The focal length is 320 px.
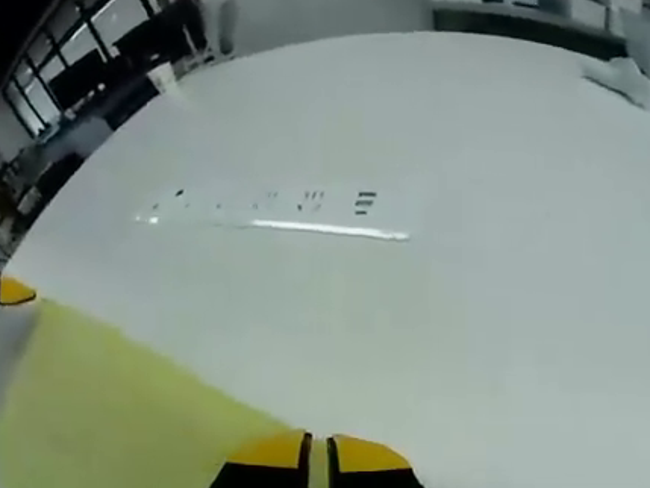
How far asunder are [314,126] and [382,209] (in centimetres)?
16.0

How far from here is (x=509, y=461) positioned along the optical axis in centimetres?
10.2

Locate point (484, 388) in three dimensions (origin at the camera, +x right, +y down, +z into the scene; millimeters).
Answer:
(78, 67, 130)

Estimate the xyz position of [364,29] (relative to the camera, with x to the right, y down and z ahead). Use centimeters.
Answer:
(29.6, -157.9, 194.4)

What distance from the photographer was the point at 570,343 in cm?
12.9

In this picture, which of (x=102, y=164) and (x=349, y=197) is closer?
(x=349, y=197)

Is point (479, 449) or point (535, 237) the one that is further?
point (535, 237)

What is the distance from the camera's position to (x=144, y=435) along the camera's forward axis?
0.144 meters

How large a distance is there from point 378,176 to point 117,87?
227.7 cm

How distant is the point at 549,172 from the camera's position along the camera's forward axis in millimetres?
214

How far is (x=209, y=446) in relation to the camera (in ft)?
0.443

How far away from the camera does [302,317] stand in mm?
181

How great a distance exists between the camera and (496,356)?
13.8cm

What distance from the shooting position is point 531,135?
251mm

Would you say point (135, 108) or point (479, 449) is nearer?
point (479, 449)

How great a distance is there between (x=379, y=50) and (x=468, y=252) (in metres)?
0.477

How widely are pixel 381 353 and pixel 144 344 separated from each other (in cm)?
16.3

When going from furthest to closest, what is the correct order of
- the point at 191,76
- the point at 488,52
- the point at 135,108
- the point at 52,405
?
1. the point at 135,108
2. the point at 191,76
3. the point at 488,52
4. the point at 52,405

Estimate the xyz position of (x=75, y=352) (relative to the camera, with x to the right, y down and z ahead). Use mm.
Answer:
(-217, 86, 202)

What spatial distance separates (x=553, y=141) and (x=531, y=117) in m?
0.049

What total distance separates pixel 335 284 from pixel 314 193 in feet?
0.299

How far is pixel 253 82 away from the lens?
0.523 m

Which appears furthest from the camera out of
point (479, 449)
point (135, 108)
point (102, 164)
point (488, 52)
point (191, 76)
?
point (135, 108)
